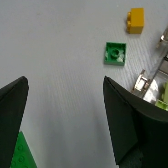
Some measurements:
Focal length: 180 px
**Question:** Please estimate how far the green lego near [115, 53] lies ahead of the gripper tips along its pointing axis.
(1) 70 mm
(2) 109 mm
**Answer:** (2)

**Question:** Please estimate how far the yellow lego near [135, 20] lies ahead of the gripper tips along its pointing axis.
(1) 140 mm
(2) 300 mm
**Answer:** (1)

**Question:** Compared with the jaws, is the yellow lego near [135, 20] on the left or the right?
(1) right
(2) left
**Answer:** (1)

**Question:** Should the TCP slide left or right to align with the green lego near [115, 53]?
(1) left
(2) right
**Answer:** (2)

